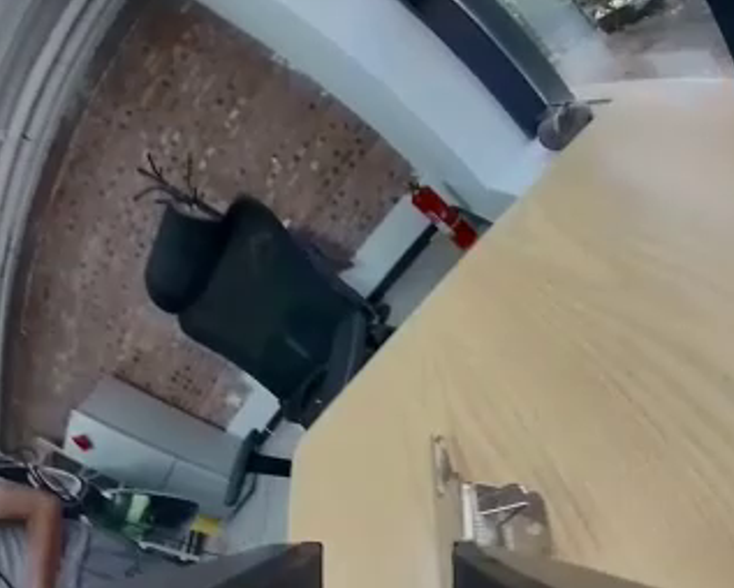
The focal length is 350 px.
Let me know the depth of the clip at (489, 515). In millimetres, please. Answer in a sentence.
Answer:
It's about 157 mm away.
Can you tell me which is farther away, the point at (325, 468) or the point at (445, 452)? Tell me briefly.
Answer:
The point at (325, 468), I'd say.
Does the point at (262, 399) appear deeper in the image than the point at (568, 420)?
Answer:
Yes.
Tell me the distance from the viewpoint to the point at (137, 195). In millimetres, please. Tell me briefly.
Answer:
2108 mm from the camera.
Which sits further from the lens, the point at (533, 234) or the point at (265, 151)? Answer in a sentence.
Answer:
The point at (265, 151), it's more distant.
